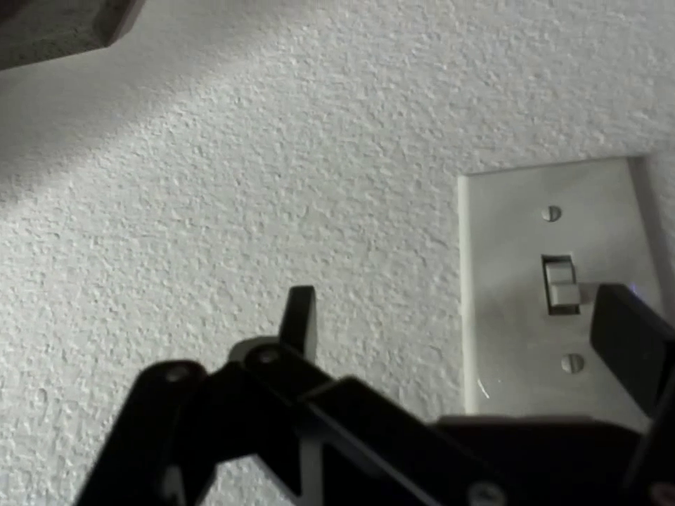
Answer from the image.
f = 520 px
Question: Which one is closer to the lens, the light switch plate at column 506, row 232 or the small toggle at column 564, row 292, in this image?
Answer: the small toggle

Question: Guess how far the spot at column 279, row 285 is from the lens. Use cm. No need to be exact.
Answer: 22 cm

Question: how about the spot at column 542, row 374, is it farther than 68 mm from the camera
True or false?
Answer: true

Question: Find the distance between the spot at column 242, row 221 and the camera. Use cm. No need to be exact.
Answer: 24 cm

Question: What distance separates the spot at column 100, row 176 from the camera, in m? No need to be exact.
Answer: 0.29 m

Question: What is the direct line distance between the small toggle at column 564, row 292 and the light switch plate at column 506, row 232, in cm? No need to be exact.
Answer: 4 cm

